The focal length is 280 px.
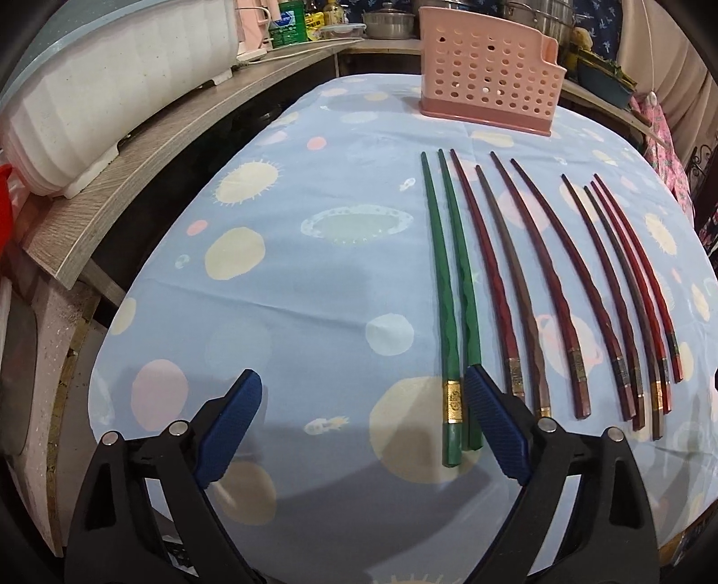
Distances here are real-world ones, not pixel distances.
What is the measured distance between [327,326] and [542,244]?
0.494 ft

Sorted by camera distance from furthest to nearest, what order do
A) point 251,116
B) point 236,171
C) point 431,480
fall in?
point 251,116, point 236,171, point 431,480

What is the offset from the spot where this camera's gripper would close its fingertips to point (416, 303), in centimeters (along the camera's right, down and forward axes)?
(3.1, -2.8, 1.5)

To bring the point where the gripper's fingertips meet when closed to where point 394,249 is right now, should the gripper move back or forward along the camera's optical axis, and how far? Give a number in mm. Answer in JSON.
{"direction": "forward", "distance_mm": 36}

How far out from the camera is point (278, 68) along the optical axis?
297mm

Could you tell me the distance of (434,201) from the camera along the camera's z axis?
18.6 cm

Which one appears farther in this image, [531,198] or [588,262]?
[531,198]

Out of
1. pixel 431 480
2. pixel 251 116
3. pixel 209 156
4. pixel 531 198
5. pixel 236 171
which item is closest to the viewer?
pixel 431 480

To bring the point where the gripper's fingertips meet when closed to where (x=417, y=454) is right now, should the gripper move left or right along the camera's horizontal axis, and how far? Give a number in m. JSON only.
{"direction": "right", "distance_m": 0.025}

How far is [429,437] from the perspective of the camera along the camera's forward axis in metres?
0.108

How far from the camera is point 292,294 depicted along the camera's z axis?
0.155 m

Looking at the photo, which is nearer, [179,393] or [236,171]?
[179,393]

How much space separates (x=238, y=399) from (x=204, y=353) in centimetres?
6.4

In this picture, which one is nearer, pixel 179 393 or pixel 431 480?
pixel 431 480

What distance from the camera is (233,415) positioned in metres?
0.084

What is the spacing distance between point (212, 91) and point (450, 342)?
1.425 feet

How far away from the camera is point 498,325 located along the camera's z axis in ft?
0.440

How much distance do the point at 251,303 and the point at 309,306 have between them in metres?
0.036

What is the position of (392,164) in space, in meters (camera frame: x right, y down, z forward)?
(0.028, -0.109, 0.219)

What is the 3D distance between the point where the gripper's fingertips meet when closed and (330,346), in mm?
17

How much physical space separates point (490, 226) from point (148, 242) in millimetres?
596

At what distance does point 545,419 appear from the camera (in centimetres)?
6.6

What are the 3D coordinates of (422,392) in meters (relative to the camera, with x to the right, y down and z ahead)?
(0.029, 0.047, 0.120)

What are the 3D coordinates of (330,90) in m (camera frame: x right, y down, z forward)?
(-0.048, -0.330, 0.364)

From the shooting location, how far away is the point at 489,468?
96 millimetres

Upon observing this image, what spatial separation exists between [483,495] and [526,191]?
0.726 ft

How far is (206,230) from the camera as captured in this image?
194 mm
